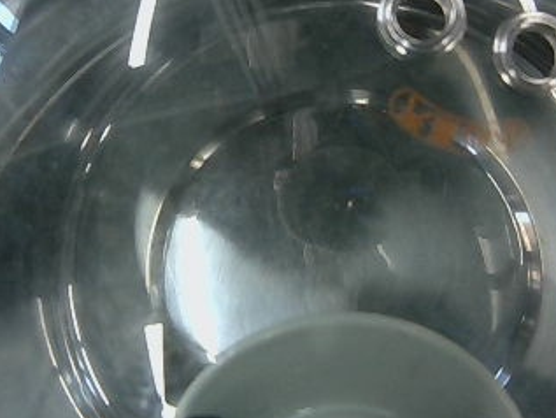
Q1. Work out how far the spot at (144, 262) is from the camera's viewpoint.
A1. 26.5 cm

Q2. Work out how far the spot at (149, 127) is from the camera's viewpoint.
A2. 24.2 cm

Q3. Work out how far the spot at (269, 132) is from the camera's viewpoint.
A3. 25.9 cm

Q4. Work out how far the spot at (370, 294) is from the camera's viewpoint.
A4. 27.7 cm

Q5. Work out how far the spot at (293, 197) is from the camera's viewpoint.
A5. 27.0 cm

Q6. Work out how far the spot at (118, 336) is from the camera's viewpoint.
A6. 26.2 cm

